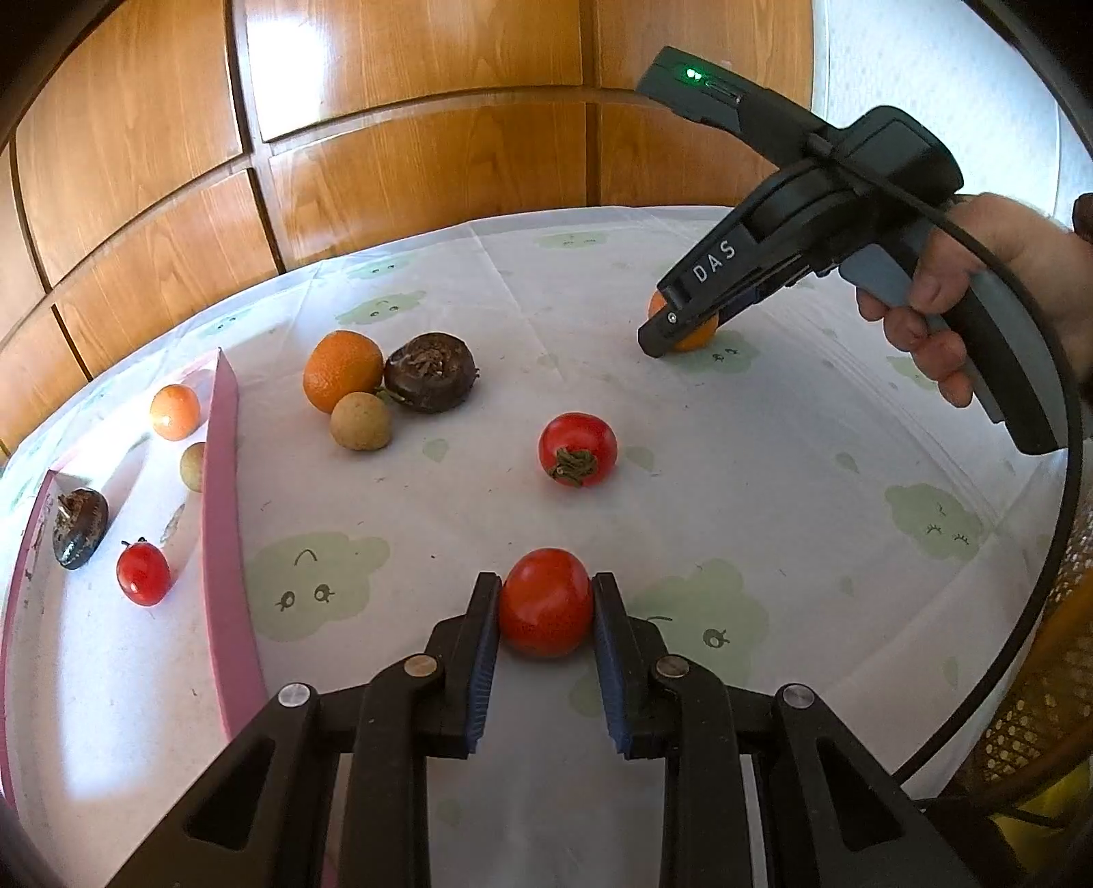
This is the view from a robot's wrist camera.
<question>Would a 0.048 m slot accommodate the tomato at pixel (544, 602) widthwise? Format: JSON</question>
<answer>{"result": true}</answer>
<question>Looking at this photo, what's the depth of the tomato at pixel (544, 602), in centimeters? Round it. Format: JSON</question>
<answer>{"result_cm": 10}</answer>
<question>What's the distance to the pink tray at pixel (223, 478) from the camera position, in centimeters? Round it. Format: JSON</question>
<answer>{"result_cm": 14}</answer>
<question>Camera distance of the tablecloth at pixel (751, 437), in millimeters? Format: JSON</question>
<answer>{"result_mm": 169}</answer>
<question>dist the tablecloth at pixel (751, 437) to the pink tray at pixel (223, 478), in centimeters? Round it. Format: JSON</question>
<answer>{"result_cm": 23}</answer>
